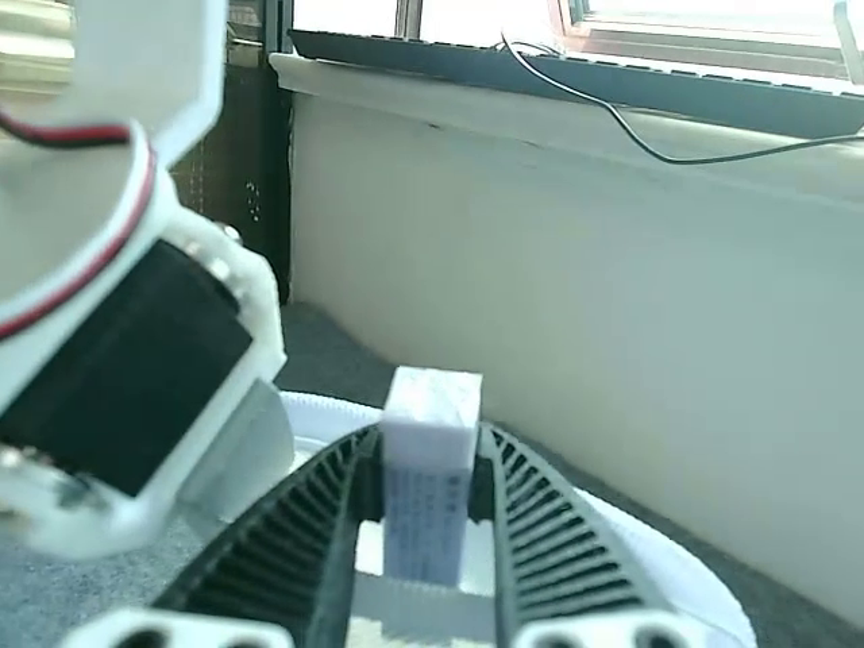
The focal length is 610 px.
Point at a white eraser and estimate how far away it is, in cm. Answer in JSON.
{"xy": [429, 419], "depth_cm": 11.3}
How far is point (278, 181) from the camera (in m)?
0.627
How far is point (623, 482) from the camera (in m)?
0.461
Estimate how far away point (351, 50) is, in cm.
46.7
